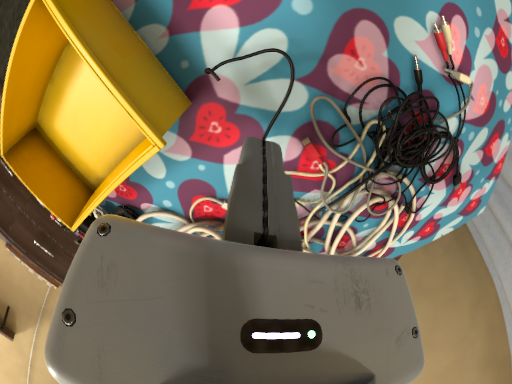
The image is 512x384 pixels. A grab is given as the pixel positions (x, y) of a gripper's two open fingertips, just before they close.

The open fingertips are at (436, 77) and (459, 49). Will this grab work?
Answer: Yes

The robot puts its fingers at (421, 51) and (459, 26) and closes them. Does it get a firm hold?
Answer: Yes

